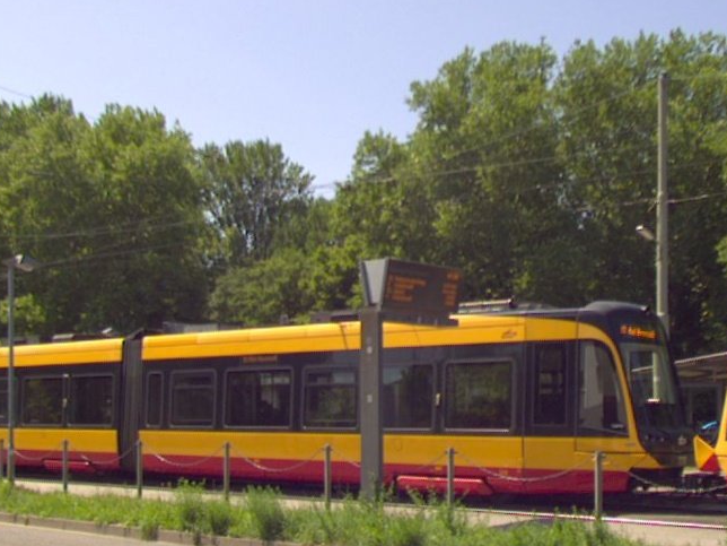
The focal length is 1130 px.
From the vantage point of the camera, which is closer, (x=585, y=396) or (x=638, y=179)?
(x=585, y=396)

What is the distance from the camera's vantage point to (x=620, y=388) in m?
17.9

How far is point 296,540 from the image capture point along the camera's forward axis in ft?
43.9

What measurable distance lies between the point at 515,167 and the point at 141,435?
134 ft

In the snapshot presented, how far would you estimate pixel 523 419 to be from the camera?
18.8m

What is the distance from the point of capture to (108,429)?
86.7ft

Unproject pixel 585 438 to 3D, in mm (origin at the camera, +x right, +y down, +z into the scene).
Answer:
(3592, 2602, 18186)

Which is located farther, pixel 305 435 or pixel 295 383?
pixel 295 383

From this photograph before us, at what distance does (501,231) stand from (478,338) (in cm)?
4263

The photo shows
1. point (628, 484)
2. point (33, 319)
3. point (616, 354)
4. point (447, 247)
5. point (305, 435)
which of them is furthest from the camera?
point (33, 319)

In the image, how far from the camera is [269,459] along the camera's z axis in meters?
22.7

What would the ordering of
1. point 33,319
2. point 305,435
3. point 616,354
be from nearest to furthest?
1. point 616,354
2. point 305,435
3. point 33,319

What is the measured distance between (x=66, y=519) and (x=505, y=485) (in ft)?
24.0

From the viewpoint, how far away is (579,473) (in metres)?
18.2

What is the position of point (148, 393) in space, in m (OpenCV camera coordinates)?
(-4.94, 2.70, 25.63)

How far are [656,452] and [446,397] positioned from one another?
394cm

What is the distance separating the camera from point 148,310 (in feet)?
252

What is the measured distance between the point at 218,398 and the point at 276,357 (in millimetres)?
4854

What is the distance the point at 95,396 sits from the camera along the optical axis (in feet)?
101

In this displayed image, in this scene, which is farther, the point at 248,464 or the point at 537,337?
the point at 248,464

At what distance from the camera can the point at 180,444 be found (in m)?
24.6

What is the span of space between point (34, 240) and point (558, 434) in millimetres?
65842

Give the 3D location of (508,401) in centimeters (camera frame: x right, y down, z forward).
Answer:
(283, 245, 2188)
